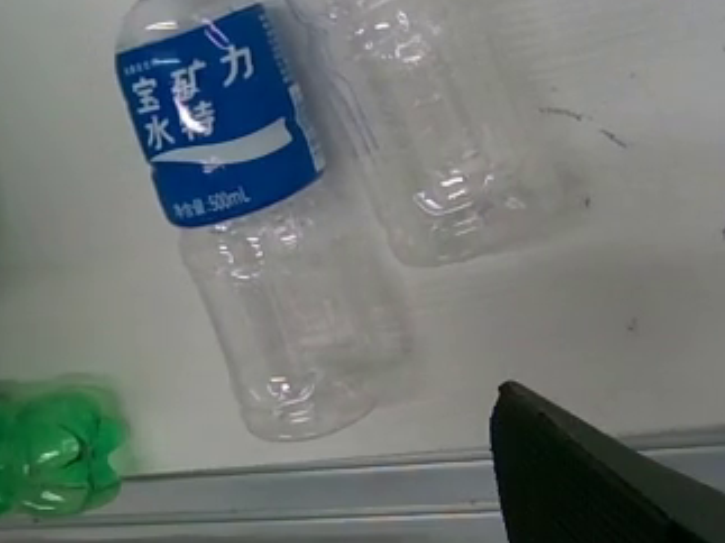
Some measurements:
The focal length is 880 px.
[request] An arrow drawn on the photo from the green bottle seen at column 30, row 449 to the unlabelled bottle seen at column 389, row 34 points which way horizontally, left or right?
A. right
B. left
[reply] A
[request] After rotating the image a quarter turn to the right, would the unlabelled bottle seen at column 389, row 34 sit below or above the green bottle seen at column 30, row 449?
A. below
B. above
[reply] A
